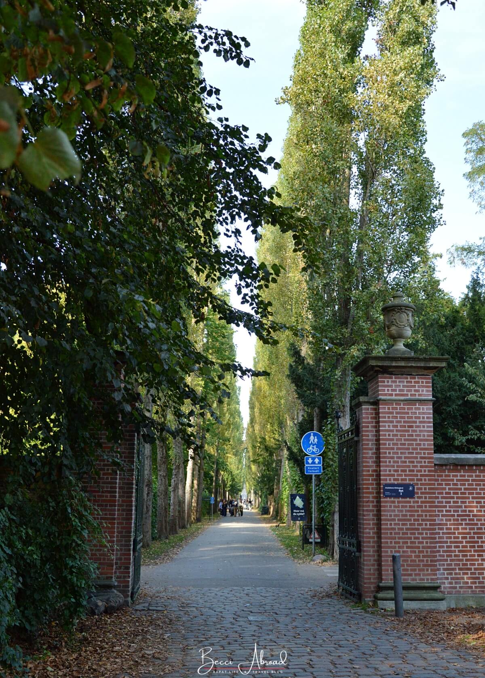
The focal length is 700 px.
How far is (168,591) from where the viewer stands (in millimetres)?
12312

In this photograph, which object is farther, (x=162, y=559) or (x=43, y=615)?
(x=162, y=559)

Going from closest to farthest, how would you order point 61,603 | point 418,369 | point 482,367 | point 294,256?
point 61,603
point 418,369
point 482,367
point 294,256

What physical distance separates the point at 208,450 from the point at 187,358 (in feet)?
156

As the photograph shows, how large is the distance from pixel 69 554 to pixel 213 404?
33.8 m

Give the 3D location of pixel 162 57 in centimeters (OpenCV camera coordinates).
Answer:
(-88, -308, 768)

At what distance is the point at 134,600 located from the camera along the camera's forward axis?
34.7 feet

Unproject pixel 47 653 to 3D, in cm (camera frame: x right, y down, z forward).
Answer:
(-184, 298, 665)

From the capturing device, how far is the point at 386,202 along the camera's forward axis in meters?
19.5

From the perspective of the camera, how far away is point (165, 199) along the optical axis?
8633 mm

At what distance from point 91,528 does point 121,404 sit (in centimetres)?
217

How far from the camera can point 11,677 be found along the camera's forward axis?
5.81 meters

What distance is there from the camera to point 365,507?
1034 centimetres

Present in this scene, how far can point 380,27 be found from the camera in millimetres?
20516

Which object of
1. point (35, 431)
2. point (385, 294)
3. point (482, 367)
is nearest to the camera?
point (35, 431)

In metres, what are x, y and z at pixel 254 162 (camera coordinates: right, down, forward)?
(0.13, -1.97, 7.83)

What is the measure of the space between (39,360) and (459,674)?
15.0 ft

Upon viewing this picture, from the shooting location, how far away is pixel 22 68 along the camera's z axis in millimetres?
2375

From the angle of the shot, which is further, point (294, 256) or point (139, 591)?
point (294, 256)

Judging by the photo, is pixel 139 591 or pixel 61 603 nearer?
pixel 61 603

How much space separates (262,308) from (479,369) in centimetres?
1640

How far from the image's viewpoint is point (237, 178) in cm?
789

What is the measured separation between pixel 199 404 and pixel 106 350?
1826 mm
